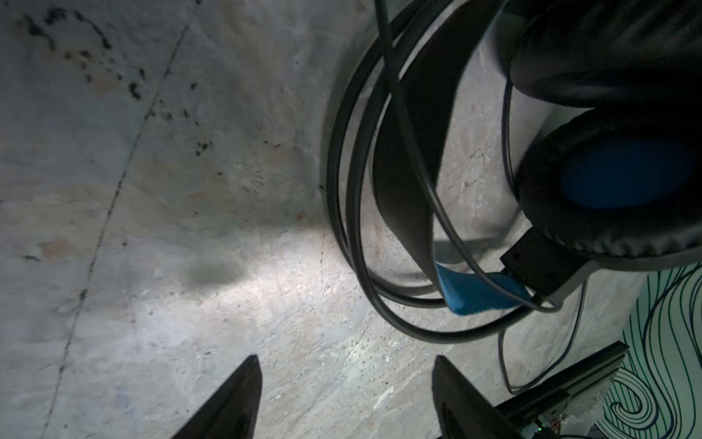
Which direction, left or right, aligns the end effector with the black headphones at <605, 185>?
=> right
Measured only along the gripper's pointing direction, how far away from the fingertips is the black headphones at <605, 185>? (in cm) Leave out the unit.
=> 7.6
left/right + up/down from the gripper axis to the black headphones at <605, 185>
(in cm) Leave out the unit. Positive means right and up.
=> (15.5, 4.3)
